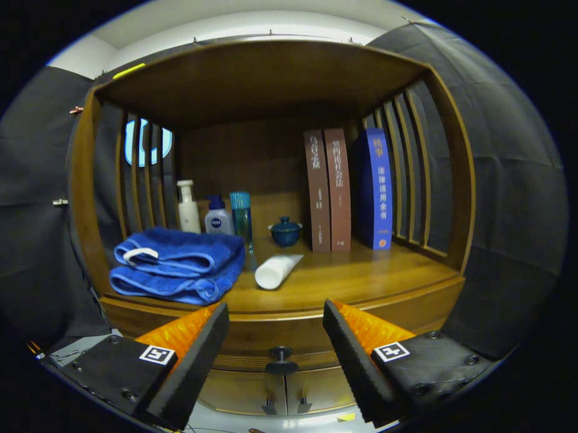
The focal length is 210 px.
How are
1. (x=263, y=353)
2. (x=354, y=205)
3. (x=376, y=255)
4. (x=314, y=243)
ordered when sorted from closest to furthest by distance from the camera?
(x=263, y=353)
(x=376, y=255)
(x=314, y=243)
(x=354, y=205)

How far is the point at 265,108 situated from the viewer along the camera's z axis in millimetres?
425

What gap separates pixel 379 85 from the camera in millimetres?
286

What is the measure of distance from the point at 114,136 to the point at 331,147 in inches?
43.11

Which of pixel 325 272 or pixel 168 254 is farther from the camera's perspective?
pixel 325 272

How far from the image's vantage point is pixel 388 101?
0.340 metres

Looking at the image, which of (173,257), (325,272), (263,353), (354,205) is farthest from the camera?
(354,205)

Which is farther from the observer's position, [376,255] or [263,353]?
[376,255]

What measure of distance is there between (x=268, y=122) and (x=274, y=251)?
1.283 ft

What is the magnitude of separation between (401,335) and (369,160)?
1.166 ft

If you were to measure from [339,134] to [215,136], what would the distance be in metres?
0.337

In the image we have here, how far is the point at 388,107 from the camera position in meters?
0.368

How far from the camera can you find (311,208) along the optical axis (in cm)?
38.7

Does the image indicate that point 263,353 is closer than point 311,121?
Yes

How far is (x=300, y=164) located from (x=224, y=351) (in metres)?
0.496

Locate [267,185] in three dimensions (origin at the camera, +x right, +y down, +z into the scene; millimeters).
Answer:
(-57, -93, 529)

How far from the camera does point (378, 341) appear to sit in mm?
76

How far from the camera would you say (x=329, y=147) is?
371 mm

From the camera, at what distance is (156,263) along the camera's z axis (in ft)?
0.729

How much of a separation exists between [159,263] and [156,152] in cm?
33.0

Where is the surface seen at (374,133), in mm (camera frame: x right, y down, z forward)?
(169, -186, 344)

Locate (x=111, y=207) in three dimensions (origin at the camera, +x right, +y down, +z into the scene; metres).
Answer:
(-0.905, -0.066, 0.755)

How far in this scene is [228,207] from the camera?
524 mm
